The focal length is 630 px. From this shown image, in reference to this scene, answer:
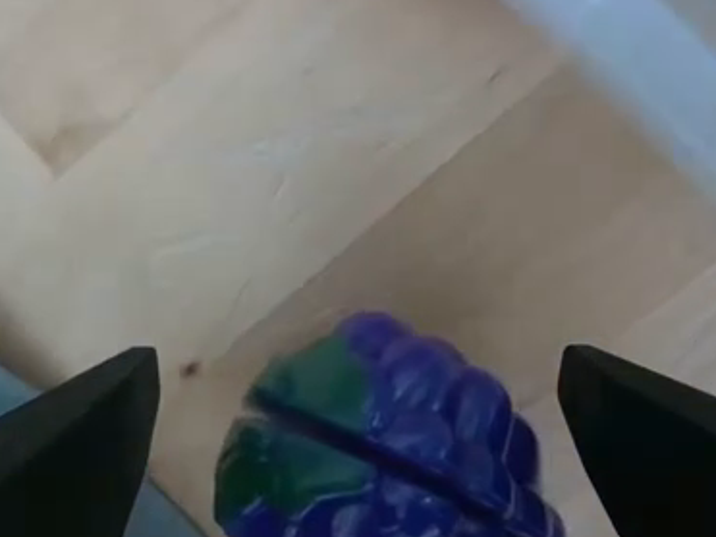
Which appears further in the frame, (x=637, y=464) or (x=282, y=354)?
(x=282, y=354)

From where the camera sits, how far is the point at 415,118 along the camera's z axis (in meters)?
0.12

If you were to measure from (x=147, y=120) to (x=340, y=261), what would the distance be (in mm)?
46

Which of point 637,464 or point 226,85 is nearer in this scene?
point 637,464

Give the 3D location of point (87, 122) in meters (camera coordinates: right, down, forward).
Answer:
(-0.053, -0.028, 0.117)

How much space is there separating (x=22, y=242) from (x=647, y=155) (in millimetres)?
122

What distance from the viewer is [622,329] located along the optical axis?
0.411 ft

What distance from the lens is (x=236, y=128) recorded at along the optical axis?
11.8 centimetres

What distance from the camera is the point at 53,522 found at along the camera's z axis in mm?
69

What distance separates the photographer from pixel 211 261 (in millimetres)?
121

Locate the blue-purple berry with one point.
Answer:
(385, 480)

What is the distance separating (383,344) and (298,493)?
2.4 cm

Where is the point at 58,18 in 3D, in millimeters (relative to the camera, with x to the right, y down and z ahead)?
(-57, -48, 114)

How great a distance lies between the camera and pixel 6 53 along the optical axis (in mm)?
115

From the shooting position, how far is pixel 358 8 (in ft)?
0.38

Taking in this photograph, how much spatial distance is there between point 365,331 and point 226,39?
62 millimetres

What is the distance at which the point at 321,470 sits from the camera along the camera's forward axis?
0.08 m
